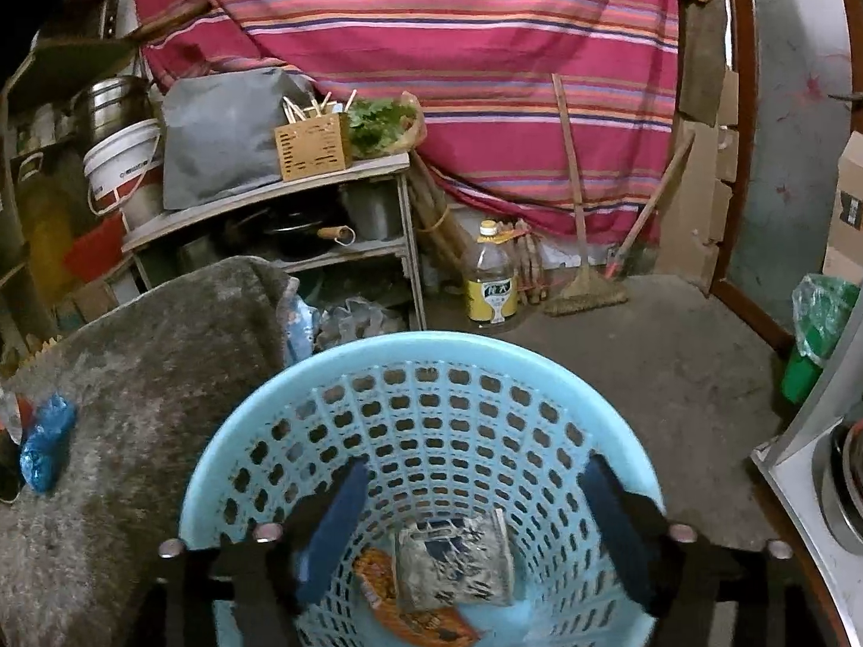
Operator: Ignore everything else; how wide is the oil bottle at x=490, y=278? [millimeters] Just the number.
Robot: 150
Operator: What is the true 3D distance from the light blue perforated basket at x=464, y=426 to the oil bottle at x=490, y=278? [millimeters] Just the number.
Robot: 798
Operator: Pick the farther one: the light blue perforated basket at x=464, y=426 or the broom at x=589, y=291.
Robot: broom
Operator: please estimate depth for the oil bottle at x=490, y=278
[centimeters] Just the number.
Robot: 102.7
